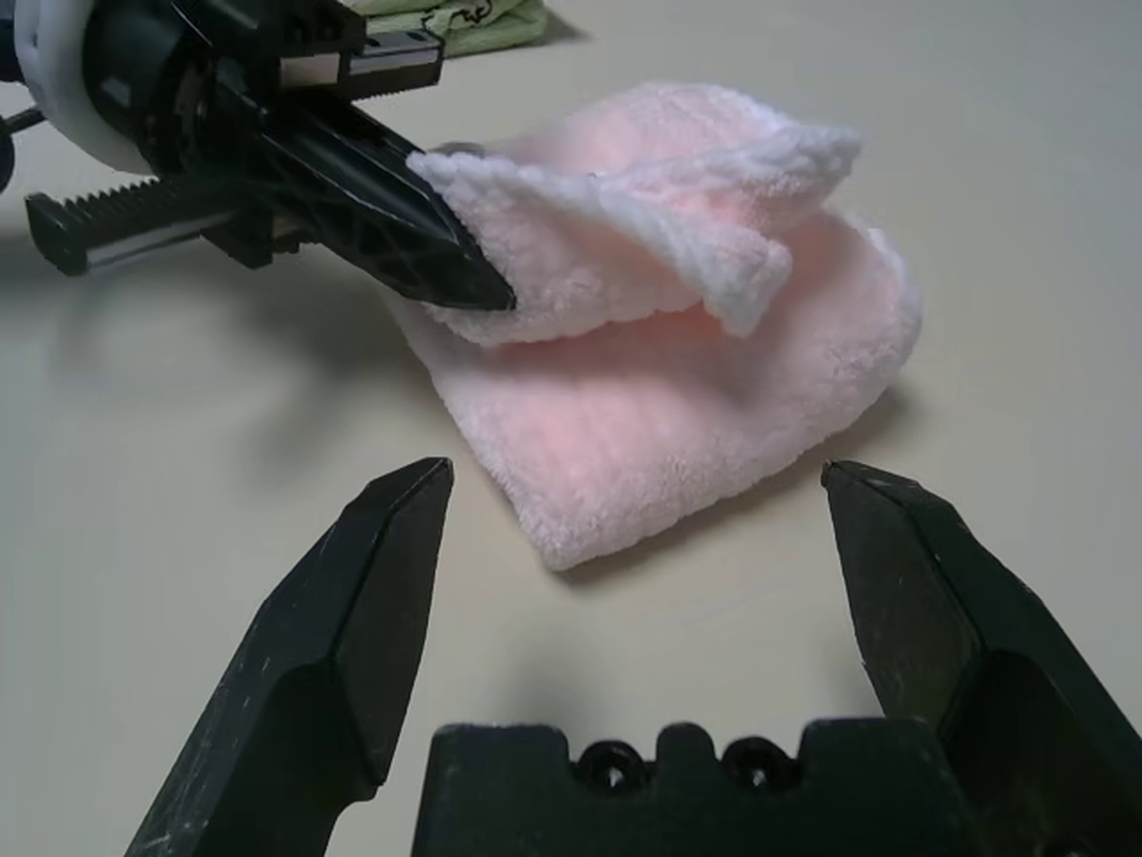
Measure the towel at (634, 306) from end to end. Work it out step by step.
Physical span ≈ 12.8 cm
Opposite edges: (435, 385), (855, 220)
Apparent span = √((855 - 435)² + (385 - 220)²) = 451 px
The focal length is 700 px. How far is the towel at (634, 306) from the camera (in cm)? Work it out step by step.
Distance = focal length · physical span / apparent span = 700 · 12.8 / 451 = 19.9 cm
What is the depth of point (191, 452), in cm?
20.2
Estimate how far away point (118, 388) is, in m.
0.218
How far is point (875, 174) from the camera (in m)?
0.342
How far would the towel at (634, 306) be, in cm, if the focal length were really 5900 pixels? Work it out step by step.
Distance = focal length · physical span / apparent span = 5900 · 12.8 / 451 = 167.5 cm
